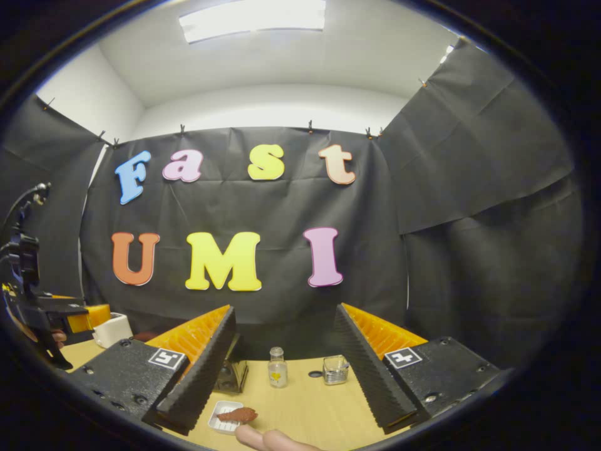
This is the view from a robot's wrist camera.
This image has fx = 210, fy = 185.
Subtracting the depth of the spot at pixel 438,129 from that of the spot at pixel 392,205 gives 0.351 metres.
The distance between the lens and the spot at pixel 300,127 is 1.154 metres.
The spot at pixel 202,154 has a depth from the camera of 0.974 metres.
